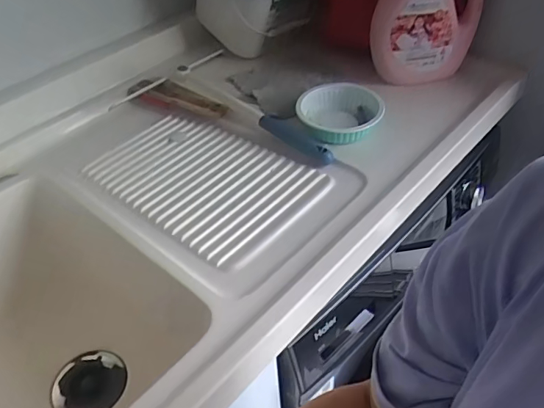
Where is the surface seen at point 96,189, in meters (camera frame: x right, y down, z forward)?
(-0.264, -0.022, 0.733)

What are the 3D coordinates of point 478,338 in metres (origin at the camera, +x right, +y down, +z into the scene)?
(0.110, 0.072, 0.260)

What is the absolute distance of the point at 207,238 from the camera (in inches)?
25.40

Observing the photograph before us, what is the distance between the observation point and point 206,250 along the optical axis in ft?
2.054

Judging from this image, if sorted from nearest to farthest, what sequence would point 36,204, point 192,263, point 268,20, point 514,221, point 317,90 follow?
point 514,221
point 192,263
point 36,204
point 317,90
point 268,20

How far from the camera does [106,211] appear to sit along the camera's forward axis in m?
0.668

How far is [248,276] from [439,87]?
0.529 m

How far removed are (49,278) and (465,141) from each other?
27.36 inches

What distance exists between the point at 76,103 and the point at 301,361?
70.1 cm

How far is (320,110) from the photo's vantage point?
32.67 inches

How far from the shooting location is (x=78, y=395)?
730mm

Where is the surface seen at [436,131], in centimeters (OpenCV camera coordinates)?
(27.8, -12.3, 82.4)

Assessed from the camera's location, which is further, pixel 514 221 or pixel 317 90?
pixel 317 90

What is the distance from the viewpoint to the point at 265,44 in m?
1.001

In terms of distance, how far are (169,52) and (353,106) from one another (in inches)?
17.12

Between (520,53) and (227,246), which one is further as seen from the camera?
(520,53)

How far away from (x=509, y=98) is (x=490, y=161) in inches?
4.57

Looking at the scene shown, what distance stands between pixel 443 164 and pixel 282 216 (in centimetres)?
25.9

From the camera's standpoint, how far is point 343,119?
2.757 ft

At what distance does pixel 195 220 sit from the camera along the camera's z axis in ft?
2.212

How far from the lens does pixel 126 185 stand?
0.753 meters

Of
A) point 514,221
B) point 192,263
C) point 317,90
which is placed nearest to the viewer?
point 514,221

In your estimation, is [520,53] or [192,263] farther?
[520,53]
